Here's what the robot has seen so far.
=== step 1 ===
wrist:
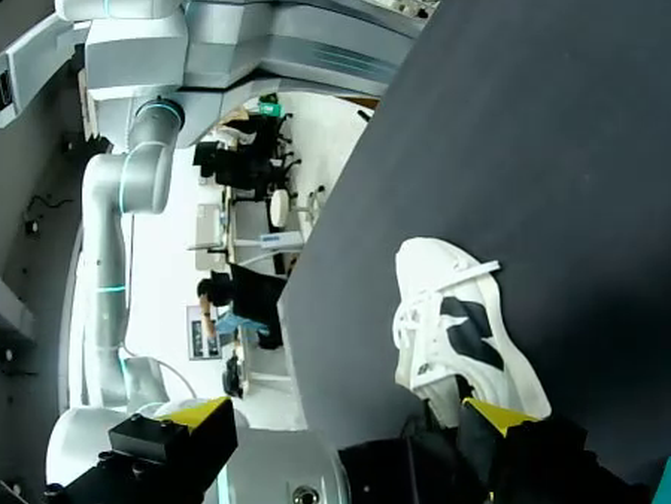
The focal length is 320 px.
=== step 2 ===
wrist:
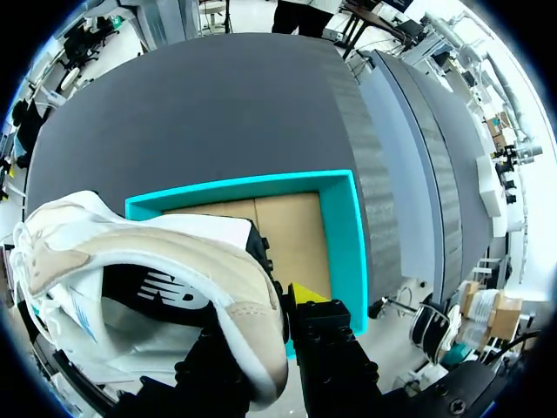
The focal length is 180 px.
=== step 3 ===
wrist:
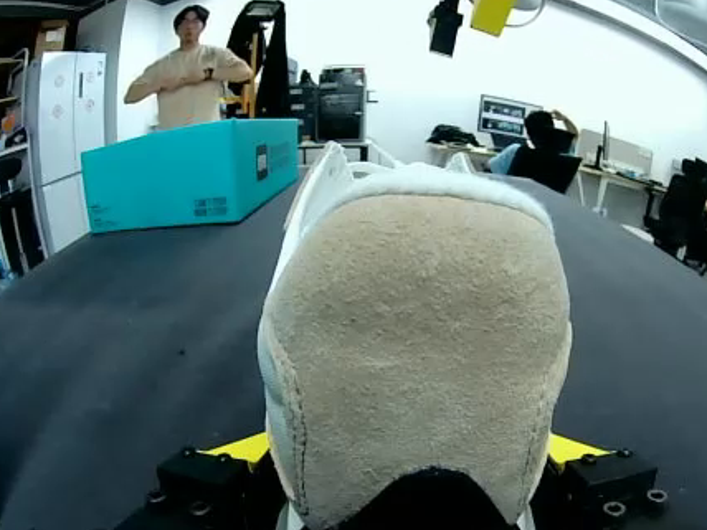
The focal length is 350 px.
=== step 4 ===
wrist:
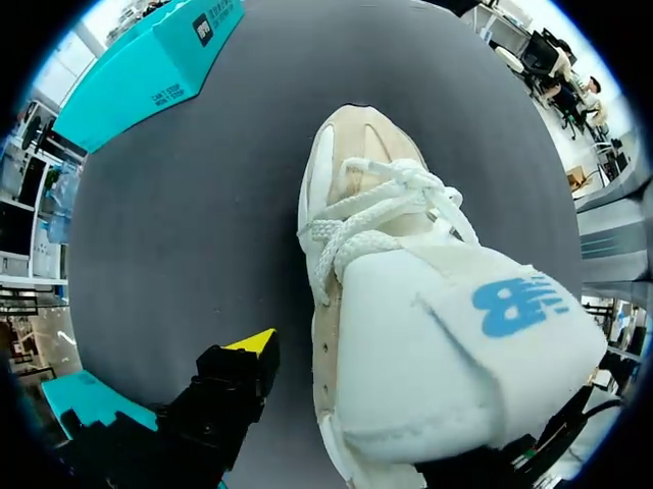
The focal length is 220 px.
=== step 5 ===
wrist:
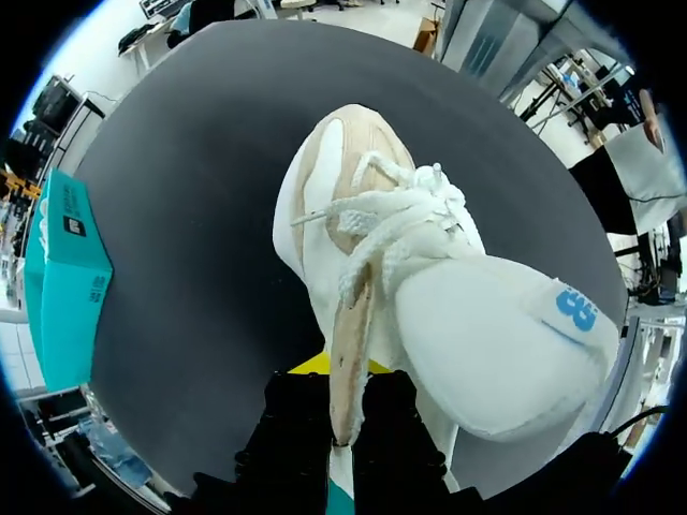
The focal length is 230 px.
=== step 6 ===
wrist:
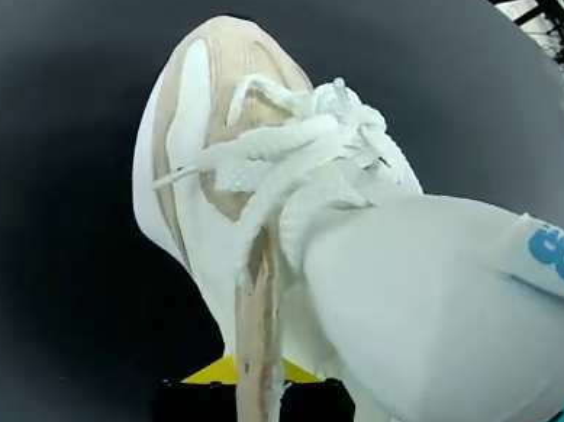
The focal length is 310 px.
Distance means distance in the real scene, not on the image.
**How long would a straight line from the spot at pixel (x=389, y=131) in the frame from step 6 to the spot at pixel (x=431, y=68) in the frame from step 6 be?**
Approx. 0.116 meters

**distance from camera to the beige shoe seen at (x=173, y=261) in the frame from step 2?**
Approx. 0.068 meters

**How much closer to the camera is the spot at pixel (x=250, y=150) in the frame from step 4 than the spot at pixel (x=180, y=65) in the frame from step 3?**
1.194 meters

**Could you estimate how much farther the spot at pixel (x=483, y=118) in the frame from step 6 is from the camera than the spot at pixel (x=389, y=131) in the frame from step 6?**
Approx. 0.048 meters

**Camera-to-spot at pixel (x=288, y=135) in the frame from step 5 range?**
Approx. 0.248 meters

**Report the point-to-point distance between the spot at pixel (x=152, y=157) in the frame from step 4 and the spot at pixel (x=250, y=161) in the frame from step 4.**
Approx. 0.152 meters

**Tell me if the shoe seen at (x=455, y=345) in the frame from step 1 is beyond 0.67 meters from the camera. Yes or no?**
No

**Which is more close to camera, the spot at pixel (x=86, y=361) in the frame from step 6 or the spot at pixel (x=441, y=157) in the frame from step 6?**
The spot at pixel (x=86, y=361) in the frame from step 6

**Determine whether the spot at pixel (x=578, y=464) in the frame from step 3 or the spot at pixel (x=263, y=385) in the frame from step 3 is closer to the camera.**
The spot at pixel (x=578, y=464) in the frame from step 3

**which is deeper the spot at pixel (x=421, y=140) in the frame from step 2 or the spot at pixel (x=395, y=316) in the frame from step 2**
The spot at pixel (x=395, y=316) in the frame from step 2

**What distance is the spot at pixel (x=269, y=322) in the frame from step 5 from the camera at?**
Approx. 0.218 meters

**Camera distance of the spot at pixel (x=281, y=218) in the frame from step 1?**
Approx. 2.689 meters

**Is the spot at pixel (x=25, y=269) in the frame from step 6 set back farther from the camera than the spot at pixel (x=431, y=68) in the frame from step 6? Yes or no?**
No

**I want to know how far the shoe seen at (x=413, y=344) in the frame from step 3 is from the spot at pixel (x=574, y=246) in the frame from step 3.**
Approx. 0.423 meters

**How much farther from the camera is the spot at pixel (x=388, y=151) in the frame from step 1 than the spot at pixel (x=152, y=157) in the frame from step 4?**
0.346 meters

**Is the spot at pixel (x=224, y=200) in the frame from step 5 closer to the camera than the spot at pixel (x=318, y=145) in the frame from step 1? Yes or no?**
Yes

